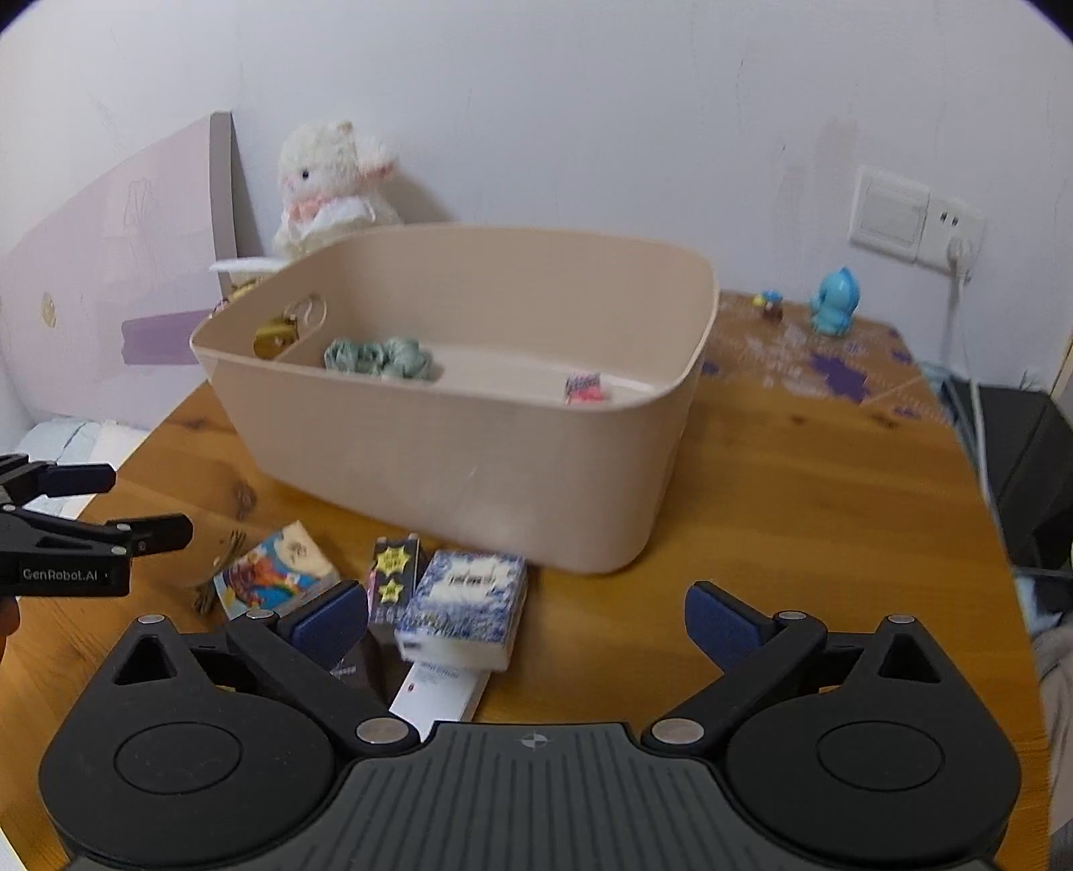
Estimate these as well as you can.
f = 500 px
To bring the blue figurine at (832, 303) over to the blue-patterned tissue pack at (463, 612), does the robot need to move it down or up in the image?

down

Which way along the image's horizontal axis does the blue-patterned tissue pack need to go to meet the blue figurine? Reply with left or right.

right

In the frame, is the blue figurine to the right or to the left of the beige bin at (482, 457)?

right

